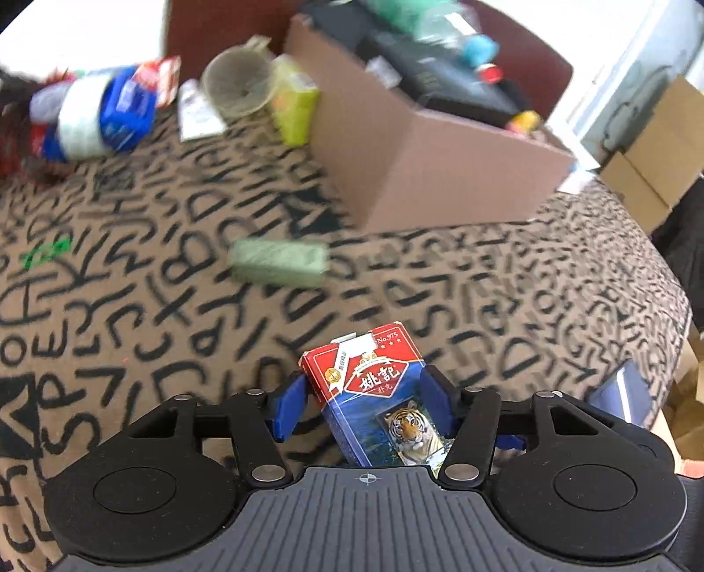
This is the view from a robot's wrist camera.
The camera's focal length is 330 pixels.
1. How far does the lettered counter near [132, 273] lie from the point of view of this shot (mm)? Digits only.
176
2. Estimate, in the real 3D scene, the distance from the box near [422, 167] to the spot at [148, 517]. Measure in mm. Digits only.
234
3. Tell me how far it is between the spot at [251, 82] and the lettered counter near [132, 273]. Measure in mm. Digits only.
267
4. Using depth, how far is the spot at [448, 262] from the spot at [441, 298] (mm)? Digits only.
42
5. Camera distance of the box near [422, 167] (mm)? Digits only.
215
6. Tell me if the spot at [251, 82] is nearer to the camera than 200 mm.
no
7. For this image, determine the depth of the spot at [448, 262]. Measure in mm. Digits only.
273
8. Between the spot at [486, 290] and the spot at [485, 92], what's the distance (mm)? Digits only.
164
